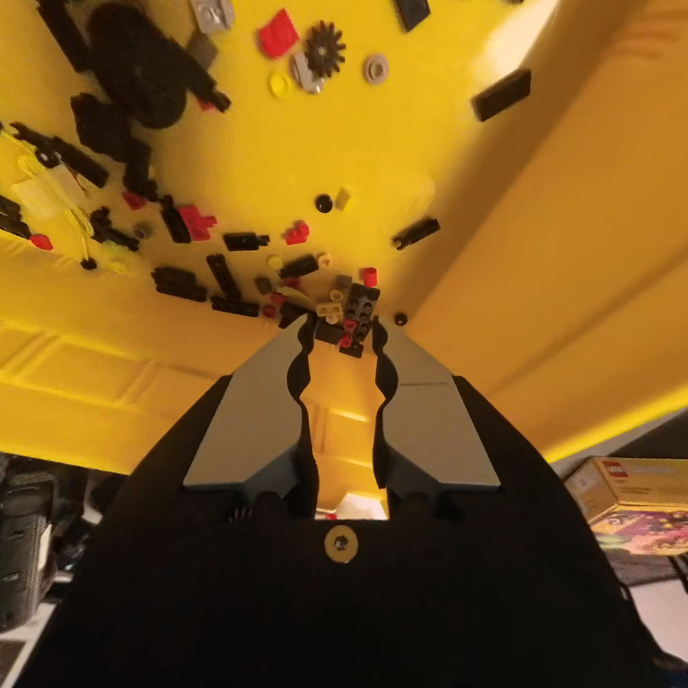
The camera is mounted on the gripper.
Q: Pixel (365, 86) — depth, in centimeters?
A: 10.4 cm
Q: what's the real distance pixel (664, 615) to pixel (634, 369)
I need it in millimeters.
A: 5796 mm
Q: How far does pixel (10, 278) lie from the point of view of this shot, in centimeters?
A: 14.7 cm
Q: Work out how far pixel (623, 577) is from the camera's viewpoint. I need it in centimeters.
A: 349.6 cm
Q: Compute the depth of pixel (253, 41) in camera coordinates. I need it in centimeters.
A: 9.7 cm
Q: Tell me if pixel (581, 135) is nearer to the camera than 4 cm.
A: Nope
